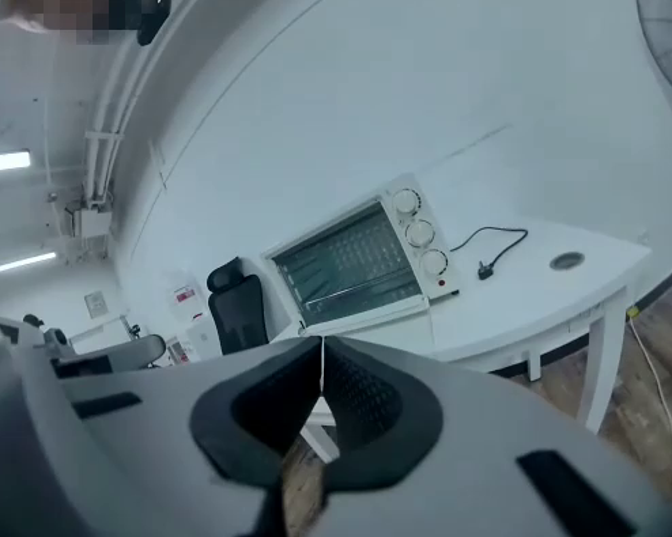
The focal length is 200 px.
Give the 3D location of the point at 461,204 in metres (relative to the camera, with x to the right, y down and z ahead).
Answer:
(0.480, -0.230, 0.684)

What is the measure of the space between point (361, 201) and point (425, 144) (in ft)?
1.731

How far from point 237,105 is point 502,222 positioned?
1.486 m

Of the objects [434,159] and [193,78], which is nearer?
[434,159]

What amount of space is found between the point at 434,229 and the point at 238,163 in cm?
115.3

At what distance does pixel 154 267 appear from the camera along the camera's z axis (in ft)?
6.640

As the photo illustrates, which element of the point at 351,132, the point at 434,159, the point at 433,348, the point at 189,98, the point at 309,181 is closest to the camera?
the point at 433,348

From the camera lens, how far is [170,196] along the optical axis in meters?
1.448

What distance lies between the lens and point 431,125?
2.053 ft

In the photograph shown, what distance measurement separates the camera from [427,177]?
701mm

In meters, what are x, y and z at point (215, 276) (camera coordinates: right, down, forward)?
(-0.806, 0.071, 1.255)

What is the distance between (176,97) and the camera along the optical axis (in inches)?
43.84

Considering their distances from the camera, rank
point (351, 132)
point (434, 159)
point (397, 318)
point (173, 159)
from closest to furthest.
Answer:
point (397, 318) < point (434, 159) < point (351, 132) < point (173, 159)

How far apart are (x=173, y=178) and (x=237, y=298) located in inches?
49.15

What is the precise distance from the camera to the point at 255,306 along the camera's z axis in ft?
3.731

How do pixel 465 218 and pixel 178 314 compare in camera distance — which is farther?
pixel 178 314

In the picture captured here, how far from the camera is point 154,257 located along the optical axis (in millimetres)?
1944

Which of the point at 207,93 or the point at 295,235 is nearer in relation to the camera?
the point at 295,235

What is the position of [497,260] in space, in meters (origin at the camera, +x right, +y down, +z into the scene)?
(0.378, -0.009, 0.414)

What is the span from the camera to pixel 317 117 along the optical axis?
0.775m

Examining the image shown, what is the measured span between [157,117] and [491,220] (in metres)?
2.823

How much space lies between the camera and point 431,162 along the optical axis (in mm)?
677

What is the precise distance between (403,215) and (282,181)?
2.596 feet
